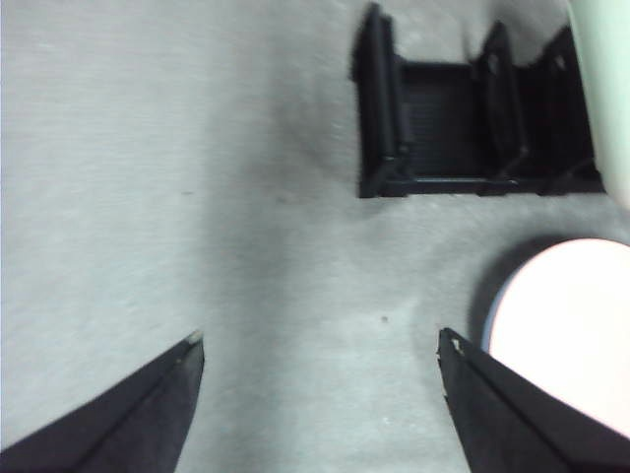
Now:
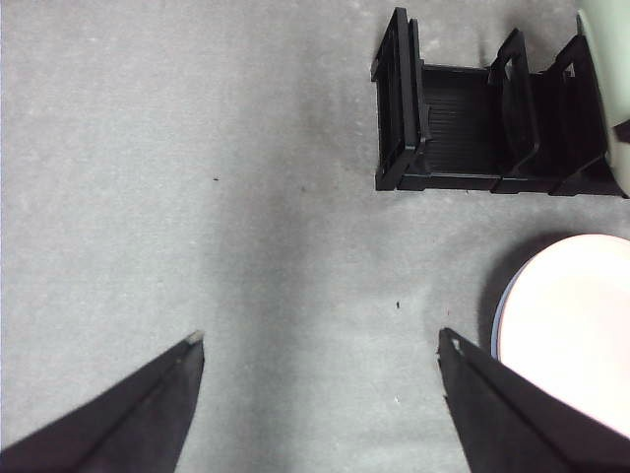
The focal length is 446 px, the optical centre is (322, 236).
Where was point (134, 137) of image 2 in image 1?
[96, 152]
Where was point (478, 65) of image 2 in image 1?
[462, 59]
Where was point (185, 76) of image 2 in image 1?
[149, 82]
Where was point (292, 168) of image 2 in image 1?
[269, 178]
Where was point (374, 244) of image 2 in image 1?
[358, 256]
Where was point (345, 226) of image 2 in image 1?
[326, 237]
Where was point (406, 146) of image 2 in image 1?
[385, 156]
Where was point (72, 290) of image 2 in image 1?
[37, 321]
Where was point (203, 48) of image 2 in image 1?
[167, 51]
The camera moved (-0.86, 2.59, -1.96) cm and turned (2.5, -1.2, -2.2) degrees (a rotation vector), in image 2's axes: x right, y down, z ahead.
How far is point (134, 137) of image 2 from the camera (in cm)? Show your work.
In image 1: (96, 152)
Lens distortion: small
With the camera's turn undone = (96, 152) rotated by (-2.5, 1.2, 2.2) degrees = (112, 164)
Disparity in y = 164 - 137 = 27 px
Pixels from centre = 164 - 236 = -72 px
Depth = (focal length * move down - pixels from centre * move ahead) / disparity = (446 * 2.59 - (-72) * (-1.96)) / 27 = (1155.14 - 141.12) / 27 = 1014.02 / 27 = 37.6 cm
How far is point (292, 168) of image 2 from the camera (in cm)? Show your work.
In image 1: (269, 178)
Lens distortion: small
With the camera's turn undone = (269, 178) rotated by (-2.5, 1.2, 2.2) degrees = (281, 196)
Disparity in y = 196 - 168 = 28 px
Pixels from centre = 196 - 236 = -40 px
Depth = (focal length * move down - pixels from centre * move ahead) / disparity = (446 * 2.59 - (-40) * (-1.96)) / 28 = (1155.14 - 78.4) / 28 = 1076.74 / 28 = 38.5 cm
